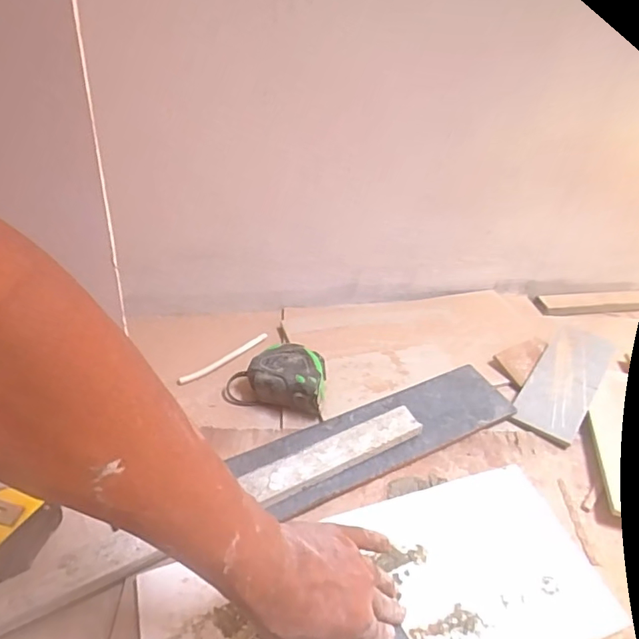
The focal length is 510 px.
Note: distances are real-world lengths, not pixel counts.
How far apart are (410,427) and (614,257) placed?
1.612 ft

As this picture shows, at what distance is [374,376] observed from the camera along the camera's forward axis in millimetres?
651

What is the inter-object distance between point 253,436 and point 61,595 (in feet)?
0.743

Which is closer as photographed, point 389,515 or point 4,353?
point 4,353

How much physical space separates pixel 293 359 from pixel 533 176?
0.384 meters

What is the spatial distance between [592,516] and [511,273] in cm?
40.1

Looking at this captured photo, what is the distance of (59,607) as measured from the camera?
424 millimetres

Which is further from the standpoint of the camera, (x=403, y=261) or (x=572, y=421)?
(x=403, y=261)

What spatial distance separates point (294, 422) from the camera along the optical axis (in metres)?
0.592

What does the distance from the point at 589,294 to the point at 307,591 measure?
2.408 feet

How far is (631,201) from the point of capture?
0.716 m

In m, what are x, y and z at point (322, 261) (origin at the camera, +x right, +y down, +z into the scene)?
(0.004, -0.083, 0.724)

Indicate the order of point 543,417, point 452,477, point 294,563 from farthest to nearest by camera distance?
point 543,417
point 452,477
point 294,563

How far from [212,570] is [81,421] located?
13.3 cm

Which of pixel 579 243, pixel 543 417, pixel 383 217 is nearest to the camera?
pixel 543 417

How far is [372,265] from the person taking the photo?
74.7 cm

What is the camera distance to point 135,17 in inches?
18.15

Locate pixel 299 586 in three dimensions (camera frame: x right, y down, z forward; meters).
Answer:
(-0.013, 0.172, 0.328)

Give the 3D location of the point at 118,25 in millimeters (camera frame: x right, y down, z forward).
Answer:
(-191, -279, 482)

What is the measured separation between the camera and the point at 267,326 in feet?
2.405

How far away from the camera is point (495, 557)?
0.472 m

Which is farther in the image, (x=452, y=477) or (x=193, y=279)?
(x=193, y=279)

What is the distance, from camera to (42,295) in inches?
7.86
